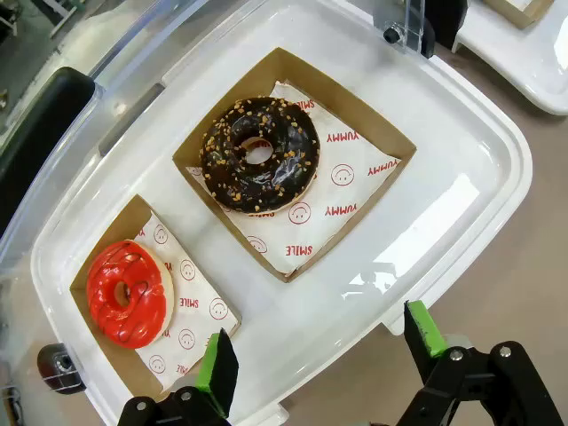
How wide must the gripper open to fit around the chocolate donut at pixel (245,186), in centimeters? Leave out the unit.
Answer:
9.0
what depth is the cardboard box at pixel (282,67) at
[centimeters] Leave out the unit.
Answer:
25.1
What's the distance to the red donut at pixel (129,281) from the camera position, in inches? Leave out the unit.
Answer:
9.8
